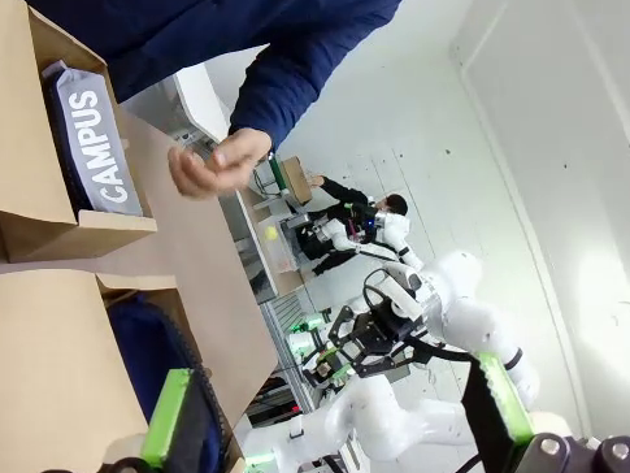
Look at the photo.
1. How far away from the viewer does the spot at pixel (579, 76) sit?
2.25m
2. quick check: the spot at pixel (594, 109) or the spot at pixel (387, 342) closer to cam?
the spot at pixel (387, 342)
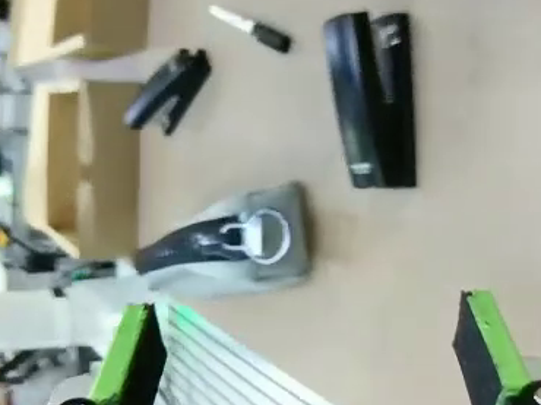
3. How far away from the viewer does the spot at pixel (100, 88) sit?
0.65m
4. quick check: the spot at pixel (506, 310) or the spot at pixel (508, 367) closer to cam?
the spot at pixel (508, 367)
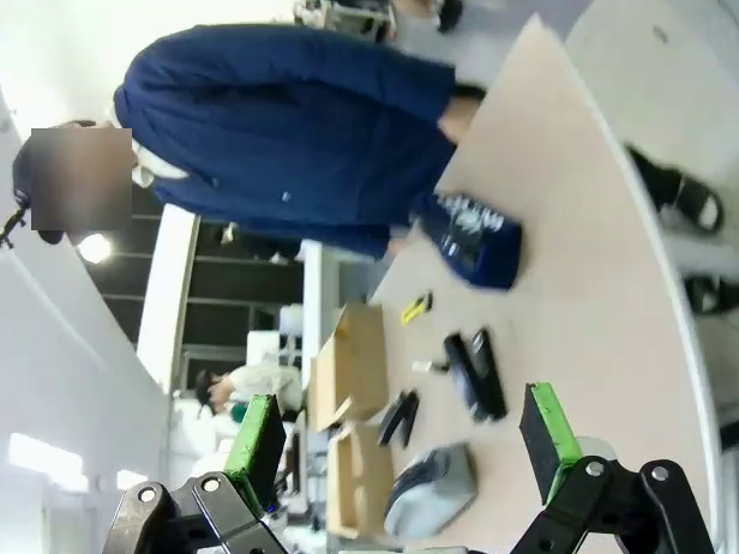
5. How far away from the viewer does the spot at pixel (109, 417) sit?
3.56m
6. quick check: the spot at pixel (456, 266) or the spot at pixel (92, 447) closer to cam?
the spot at pixel (456, 266)
